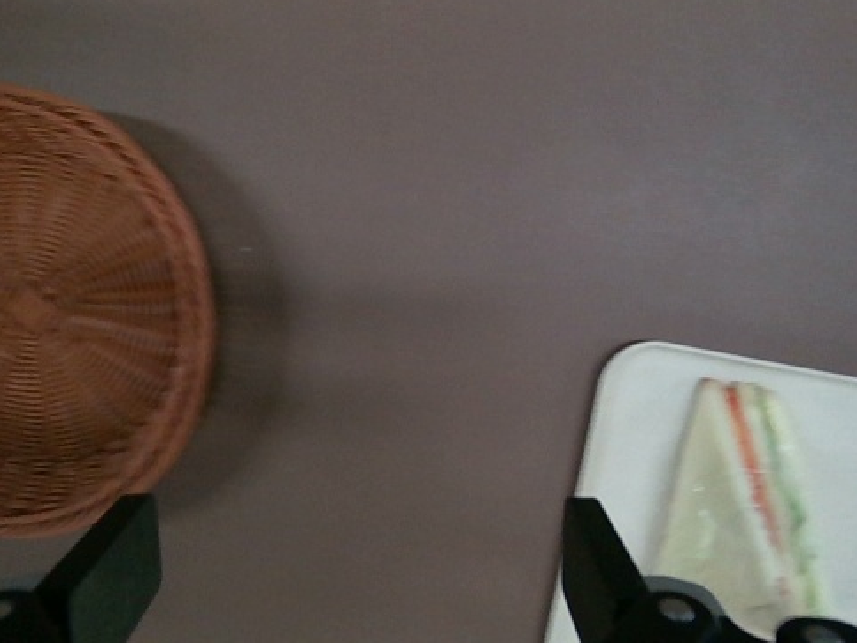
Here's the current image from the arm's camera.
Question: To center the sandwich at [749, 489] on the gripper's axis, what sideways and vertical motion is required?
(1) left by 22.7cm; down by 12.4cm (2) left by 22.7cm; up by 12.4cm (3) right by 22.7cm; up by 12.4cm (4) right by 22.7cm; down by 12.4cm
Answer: 4

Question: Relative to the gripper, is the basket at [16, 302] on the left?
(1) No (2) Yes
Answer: 2

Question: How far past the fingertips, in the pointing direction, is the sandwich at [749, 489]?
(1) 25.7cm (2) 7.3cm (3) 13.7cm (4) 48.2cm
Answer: 1

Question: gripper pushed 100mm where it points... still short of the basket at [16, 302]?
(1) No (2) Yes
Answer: 2

